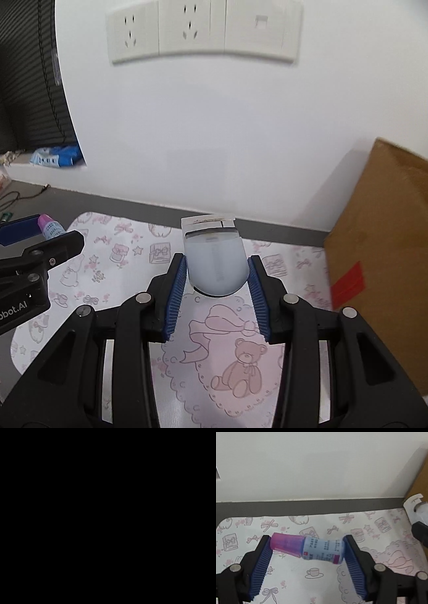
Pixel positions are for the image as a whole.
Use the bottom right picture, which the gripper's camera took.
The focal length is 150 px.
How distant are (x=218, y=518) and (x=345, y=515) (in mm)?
337

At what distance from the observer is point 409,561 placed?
12.98 inches

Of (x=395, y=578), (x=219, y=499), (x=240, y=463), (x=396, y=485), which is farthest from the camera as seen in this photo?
(x=396, y=485)

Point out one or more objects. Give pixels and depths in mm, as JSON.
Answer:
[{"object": "small bottle", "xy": [308, 548], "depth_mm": 106}]

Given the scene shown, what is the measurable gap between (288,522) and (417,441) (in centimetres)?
37.9

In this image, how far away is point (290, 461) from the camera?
0.30 m

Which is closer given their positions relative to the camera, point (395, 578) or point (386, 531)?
point (395, 578)

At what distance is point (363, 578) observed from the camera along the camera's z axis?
7.4 cm

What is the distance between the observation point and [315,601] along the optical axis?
26.5 cm

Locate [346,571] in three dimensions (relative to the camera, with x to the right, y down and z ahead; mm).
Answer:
(53, 113, 308)

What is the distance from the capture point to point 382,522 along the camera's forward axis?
1.289ft

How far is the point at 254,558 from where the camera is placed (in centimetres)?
8.3

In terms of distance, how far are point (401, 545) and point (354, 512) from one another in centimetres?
15.6

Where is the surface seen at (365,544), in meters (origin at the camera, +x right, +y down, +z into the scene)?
(0.104, 0.064, 0.349)

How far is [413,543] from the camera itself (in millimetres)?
363

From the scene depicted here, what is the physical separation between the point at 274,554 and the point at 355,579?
258 mm

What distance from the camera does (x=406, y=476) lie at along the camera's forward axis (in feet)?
1.26

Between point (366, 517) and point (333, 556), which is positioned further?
point (366, 517)
